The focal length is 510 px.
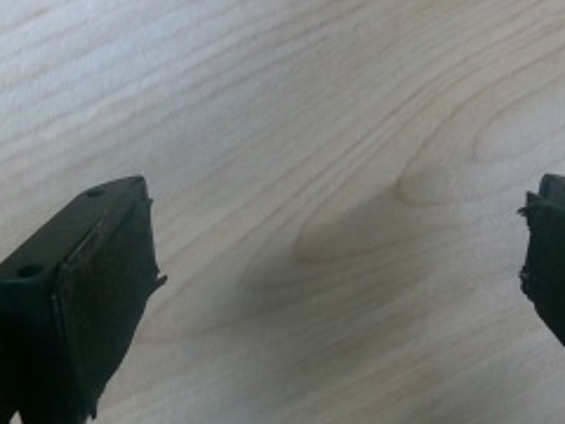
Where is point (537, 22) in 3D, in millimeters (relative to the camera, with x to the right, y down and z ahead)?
(65, -48, 127)

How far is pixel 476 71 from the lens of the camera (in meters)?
0.128

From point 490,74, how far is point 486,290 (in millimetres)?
55

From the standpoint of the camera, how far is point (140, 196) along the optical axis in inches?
4.03

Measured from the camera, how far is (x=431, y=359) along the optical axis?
12.9 centimetres

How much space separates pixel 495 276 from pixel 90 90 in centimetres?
11.4

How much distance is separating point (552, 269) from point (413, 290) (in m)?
0.041

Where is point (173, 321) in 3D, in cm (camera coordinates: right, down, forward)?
(-2.8, 2.8, 13.3)

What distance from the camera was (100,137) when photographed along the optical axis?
134 millimetres

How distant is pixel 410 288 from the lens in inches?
5.10

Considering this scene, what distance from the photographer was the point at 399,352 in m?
0.130

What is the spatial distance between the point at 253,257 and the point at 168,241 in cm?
2.2

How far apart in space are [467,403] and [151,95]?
0.373 feet

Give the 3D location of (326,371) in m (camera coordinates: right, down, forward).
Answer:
(0.011, 0.041, 0.131)

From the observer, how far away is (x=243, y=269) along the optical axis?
0.432 ft

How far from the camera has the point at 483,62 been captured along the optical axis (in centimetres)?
12.8

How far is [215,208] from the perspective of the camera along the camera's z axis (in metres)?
0.132
